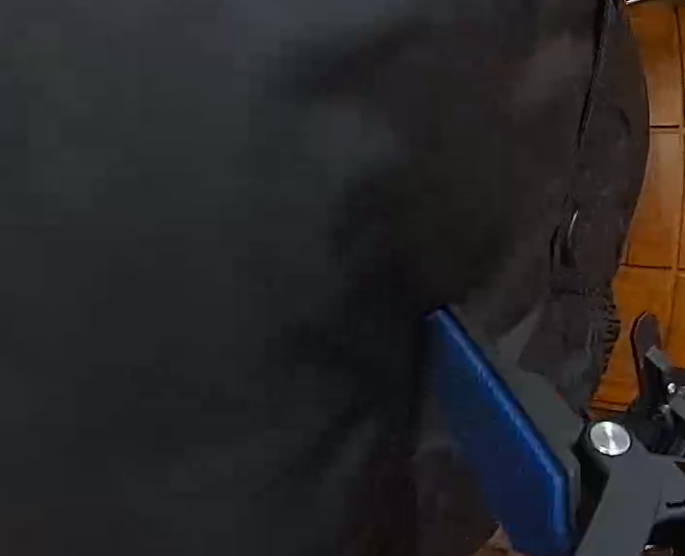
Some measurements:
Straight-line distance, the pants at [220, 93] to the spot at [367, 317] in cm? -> around 5.2 centimetres
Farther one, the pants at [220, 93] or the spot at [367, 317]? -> the spot at [367, 317]
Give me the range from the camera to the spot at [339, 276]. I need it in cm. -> around 11.1 centimetres
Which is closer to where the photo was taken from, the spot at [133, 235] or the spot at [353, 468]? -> the spot at [133, 235]
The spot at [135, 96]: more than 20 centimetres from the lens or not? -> no
